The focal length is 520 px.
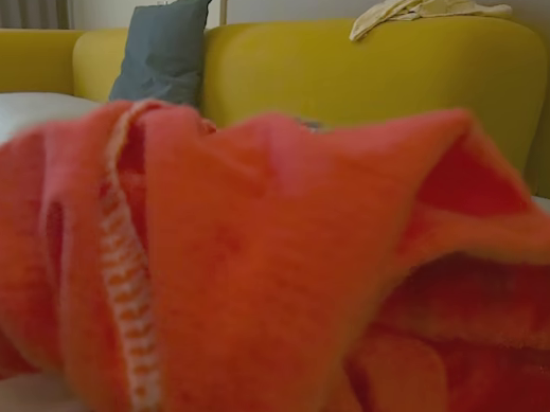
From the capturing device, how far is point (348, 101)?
132.6cm

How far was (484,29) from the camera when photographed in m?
1.21

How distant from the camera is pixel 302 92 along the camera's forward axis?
142.9cm

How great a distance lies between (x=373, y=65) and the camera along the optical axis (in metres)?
1.29

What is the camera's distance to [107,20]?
309.9cm

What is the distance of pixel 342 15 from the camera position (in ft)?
5.55

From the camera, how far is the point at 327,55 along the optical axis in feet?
4.54

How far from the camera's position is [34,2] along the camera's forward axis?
11.183 ft
